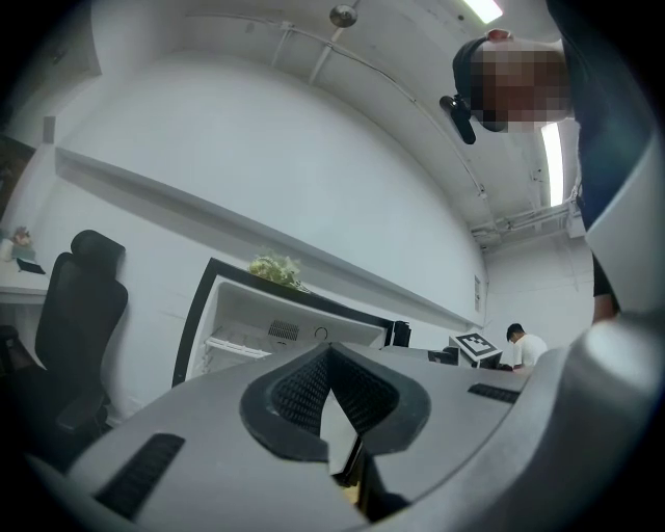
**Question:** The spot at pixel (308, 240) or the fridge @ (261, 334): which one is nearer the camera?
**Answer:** Pretty sure it's the fridge @ (261, 334).

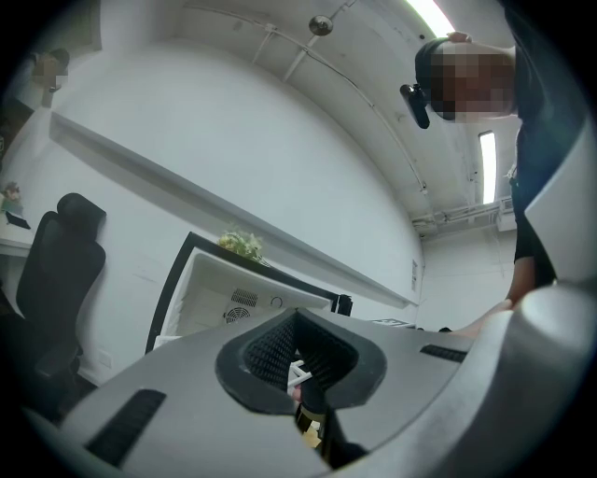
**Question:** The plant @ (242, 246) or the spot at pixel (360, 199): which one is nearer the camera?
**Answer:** Pretty sure it's the plant @ (242, 246).

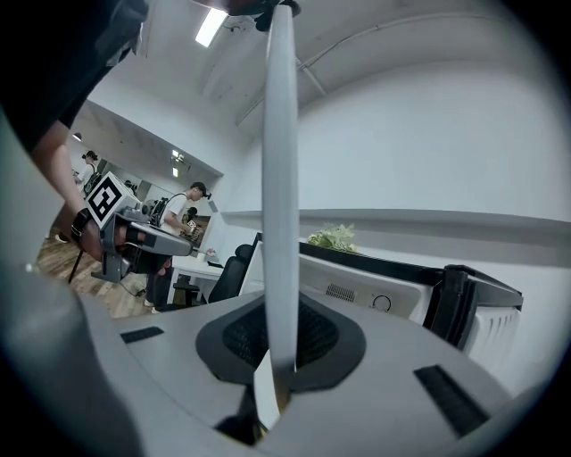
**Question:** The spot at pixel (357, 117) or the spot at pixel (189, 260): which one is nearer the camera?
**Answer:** Pretty sure it's the spot at pixel (357, 117).

